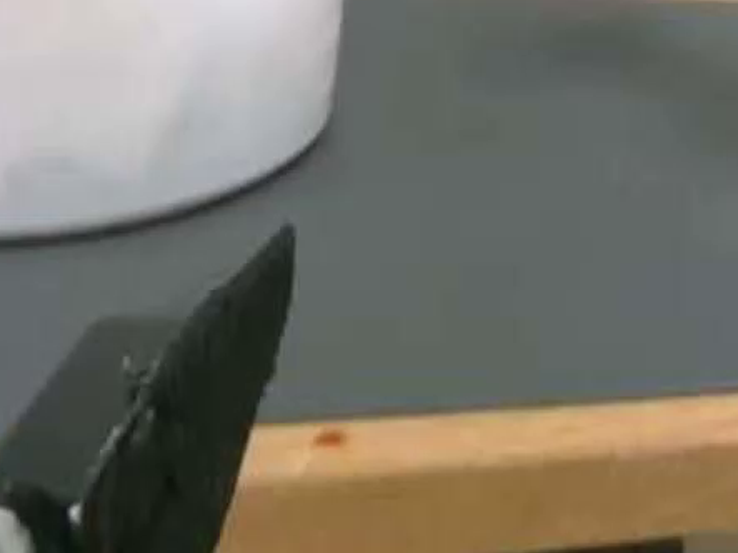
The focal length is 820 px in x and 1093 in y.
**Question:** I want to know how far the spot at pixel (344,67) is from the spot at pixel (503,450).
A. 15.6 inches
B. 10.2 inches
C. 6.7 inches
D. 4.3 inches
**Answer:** B.

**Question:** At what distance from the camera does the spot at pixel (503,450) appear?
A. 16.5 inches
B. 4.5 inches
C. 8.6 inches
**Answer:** C.

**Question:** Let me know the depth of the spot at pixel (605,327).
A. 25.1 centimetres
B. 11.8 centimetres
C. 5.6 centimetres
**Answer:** A.

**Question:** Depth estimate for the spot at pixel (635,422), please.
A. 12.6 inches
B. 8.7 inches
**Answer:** B.

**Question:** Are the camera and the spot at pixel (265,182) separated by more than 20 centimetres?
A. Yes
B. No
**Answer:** A.

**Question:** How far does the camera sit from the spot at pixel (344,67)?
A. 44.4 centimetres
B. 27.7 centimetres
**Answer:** A.

